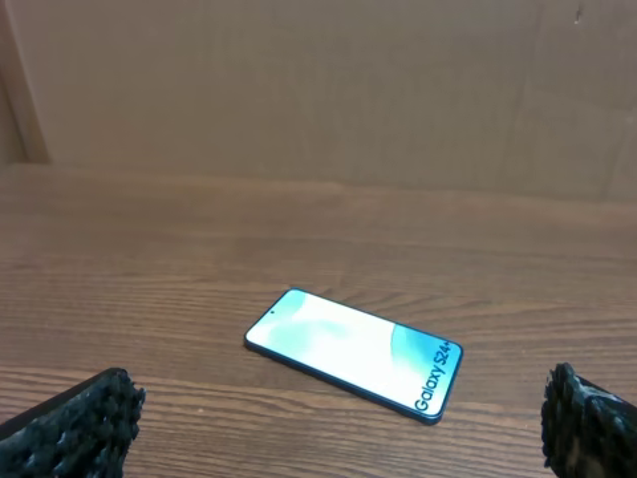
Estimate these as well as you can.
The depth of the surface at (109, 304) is 38.8 cm.
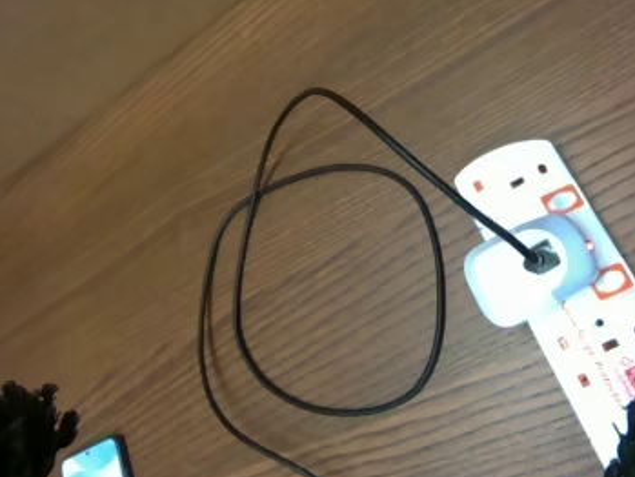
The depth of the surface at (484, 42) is 41.2 cm.
